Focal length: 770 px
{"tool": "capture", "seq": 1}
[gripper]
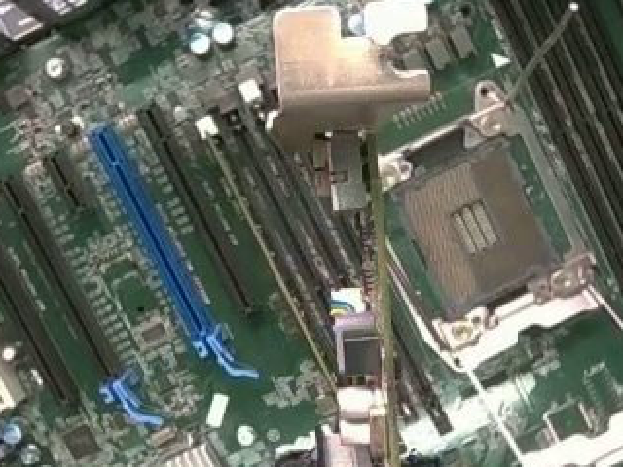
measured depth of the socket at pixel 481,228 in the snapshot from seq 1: 12.1 inches
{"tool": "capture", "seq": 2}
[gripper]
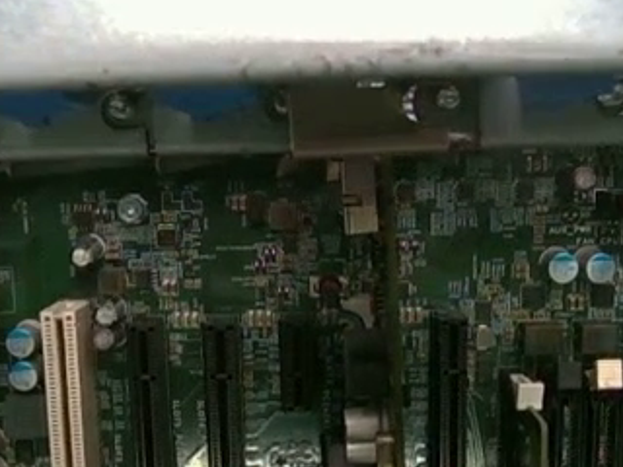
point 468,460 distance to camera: 8.3 inches
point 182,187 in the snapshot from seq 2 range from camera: 8.1 inches
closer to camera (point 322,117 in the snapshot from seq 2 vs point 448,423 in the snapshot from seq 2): point 322,117 in the snapshot from seq 2
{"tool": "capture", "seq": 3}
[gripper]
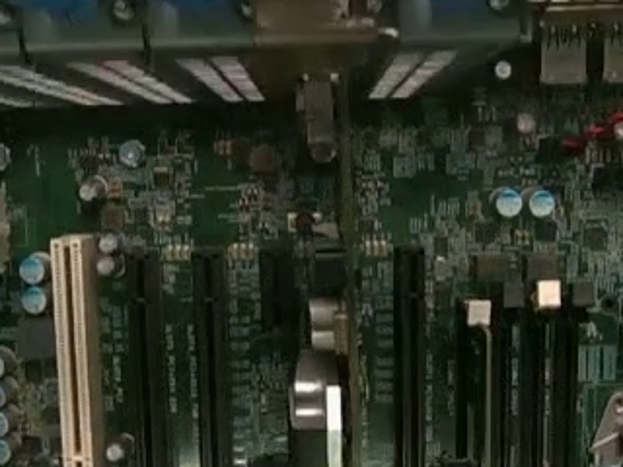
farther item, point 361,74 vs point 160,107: point 160,107
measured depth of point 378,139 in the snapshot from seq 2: 3.8 inches
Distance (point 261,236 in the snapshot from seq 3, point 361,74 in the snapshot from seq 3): 3.1 inches
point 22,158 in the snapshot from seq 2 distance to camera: 3.9 inches
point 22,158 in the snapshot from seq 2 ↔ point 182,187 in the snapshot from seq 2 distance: 4.2 inches
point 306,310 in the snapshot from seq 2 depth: 8.2 inches
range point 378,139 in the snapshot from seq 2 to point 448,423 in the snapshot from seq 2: 5.2 inches
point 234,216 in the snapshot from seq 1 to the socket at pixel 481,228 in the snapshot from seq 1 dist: 3.9 inches
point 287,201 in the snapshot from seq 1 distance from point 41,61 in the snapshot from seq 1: 4.3 inches
